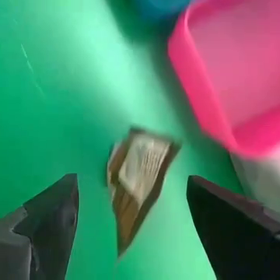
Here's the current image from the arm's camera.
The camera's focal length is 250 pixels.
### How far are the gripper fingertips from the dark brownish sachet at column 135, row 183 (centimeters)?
About 6.7 cm

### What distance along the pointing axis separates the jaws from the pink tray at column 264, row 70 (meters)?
About 0.162 m

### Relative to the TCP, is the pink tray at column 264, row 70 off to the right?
Yes

